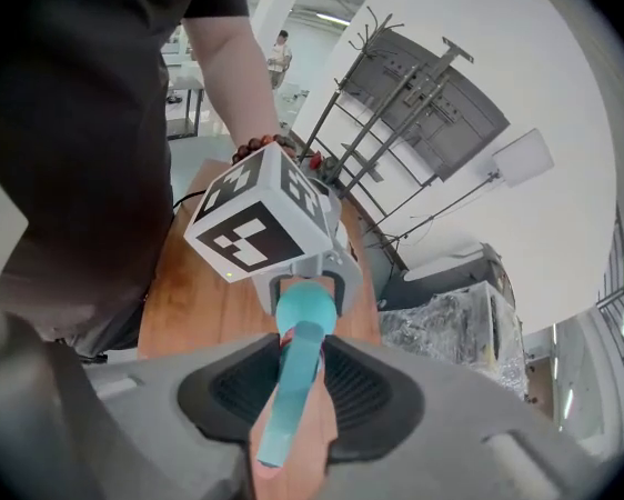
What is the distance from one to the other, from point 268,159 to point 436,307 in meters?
0.759

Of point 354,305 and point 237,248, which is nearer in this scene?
point 237,248

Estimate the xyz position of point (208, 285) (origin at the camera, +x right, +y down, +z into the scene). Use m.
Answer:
(-0.213, 0.073, 0.308)

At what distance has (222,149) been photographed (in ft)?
4.693

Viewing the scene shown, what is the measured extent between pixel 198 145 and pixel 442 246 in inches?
99.96

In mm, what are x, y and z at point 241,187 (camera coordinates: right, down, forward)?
(-37, -33, 81)

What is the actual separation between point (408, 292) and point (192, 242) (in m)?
1.488

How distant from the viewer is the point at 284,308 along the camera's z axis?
0.188 metres

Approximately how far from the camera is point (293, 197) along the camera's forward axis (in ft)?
0.281

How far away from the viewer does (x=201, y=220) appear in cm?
8.2

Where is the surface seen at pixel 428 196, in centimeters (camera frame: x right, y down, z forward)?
(95.7, -44.0, 120.7)

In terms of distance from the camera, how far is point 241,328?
302 mm

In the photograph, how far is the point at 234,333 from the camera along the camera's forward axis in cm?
29.1

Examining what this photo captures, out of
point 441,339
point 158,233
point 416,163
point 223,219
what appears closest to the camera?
point 223,219

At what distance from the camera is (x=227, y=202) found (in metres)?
0.079

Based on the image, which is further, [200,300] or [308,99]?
[308,99]

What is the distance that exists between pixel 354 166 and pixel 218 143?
142.2 cm

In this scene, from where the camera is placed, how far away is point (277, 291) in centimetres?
19.8

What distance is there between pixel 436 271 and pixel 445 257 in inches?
8.00

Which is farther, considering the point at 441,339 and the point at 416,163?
the point at 416,163

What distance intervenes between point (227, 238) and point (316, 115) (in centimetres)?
209.3

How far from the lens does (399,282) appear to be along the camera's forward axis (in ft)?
4.804

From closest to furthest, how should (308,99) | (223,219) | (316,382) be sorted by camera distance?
1. (223,219)
2. (316,382)
3. (308,99)
